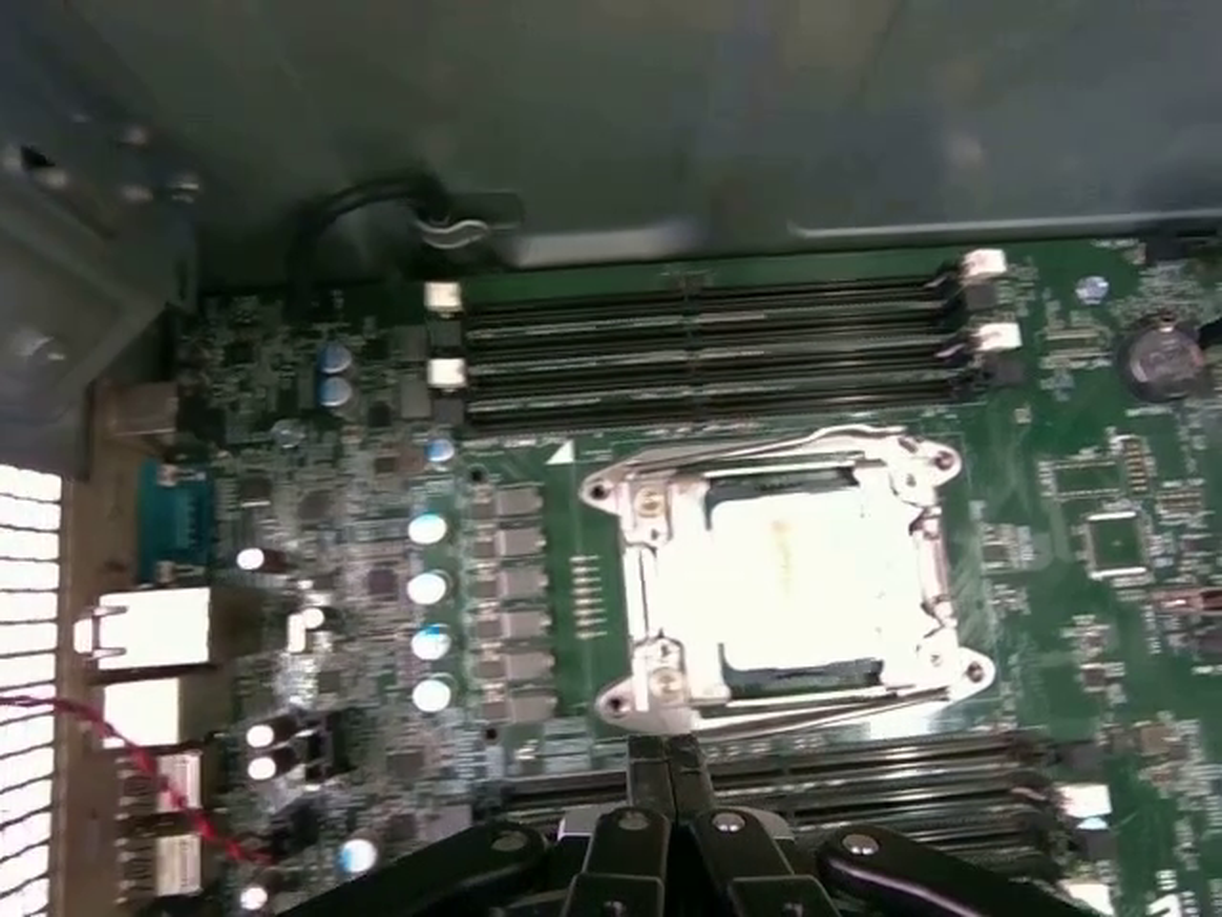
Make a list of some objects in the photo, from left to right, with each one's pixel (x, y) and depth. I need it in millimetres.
- red wire: [142, 759]; 169 mm
- green motherboard: [411, 469]; 200 mm
- black cable: [426, 197]; 175 mm
- black RAM slot: [484, 419]; 200 mm
- black RAM slot: [547, 822]; 183 mm
- black RAM slot: [554, 795]; 186 mm
- black RAM slot: [608, 384]; 204 mm
- black RAM slot: [737, 327]; 207 mm
- black RAM slot: [795, 392]; 205 mm
- silver CPU socket: [797, 583]; 191 mm
- black RAM slot: [814, 803]; 186 mm
- black RAM slot: [820, 350]; 208 mm
- black RAM slot: [913, 291]; 208 mm
- black RAM slot: [934, 812]; 186 mm
- black RAM slot: [938, 822]; 186 mm
- black RAM slot: [972, 768]; 189 mm
- black RAM slot: [980, 833]; 185 mm
- black RAM slot: [1014, 862]; 182 mm
- black RAM slot: [1022, 747]; 188 mm

